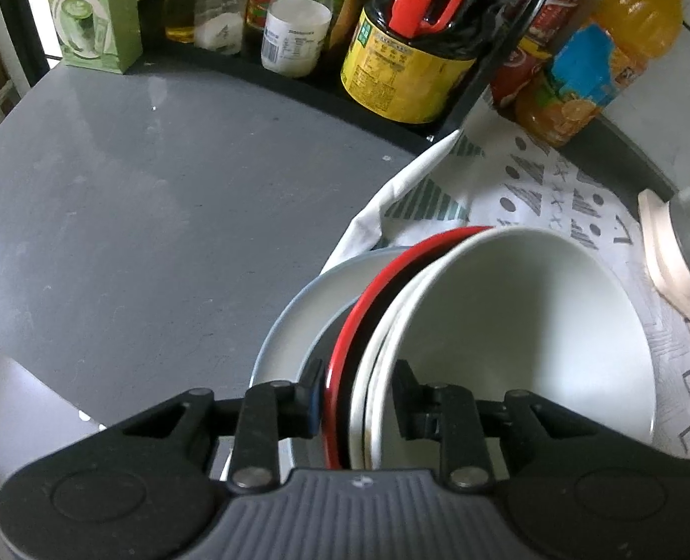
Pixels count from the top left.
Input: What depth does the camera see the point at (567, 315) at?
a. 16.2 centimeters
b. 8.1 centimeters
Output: a. 16.2 centimeters
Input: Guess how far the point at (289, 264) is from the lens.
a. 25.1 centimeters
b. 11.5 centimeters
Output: a. 25.1 centimeters
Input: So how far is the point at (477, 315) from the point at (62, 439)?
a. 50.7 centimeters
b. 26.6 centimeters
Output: b. 26.6 centimeters
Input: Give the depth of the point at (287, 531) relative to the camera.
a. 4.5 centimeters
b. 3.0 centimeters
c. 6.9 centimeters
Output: a. 4.5 centimeters
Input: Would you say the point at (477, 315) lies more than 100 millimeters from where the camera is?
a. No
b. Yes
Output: b. Yes
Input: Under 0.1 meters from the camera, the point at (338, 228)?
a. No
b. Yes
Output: a. No
